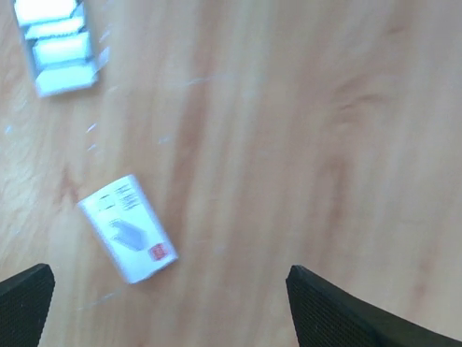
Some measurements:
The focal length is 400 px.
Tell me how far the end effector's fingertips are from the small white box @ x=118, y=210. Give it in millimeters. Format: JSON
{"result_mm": 79}
